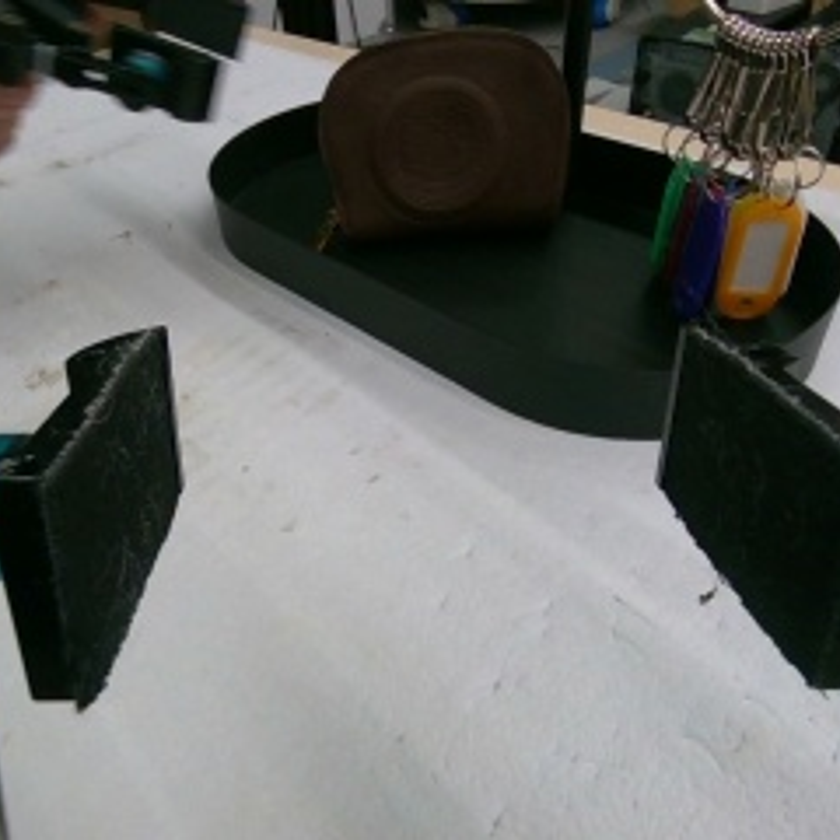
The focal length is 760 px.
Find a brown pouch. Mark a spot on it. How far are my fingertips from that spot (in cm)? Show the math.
Where the fingertips would meet: pixel (420, 463), depth ≈ 11.2 cm
Brown pouch: pixel (446, 120), depth ≈ 32.5 cm
Forward = object depth − fingertip depth = 32.5 − 11.2 = 21.3 cm
Right of the fingertips ≈ 2.8 cm
Down from the fingertips ≈ -13.4 cm
Straight-line distance = √(forward² + right² + down²) = √(21.3² + 2.8² + (-13.4)²) = 25.3 cm
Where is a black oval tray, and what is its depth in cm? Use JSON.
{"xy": [533, 313], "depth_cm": 31.1}
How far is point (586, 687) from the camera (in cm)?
19.1
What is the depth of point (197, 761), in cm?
18.6
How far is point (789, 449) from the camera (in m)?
0.084
